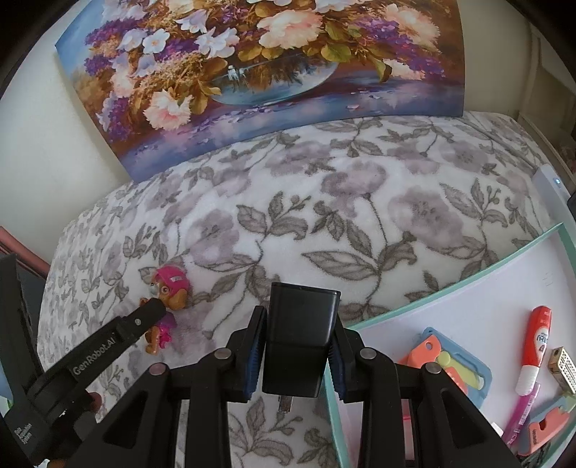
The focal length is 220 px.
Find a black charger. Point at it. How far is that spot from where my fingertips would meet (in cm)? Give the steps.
Where the fingertips would meet: at (293, 314), depth ≈ 12.9 cm
Black charger: at (302, 312), depth ≈ 9.5 cm
Ahead = object depth − fingertip depth = 9.5 − 12.9 = -3.4 cm
Right of the fingertips ≈ 0.4 cm
Down from the fingertips ≈ -1.1 cm
Total distance = √(ahead² + right² + down²) = √((-3.4)² + 0.4² + (-1.1)²) = 3.6 cm
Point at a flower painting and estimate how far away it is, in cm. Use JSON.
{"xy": [175, 81], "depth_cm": 20.4}
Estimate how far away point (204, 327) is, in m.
0.182
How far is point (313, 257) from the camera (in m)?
0.185
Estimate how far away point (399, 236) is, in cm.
17.4
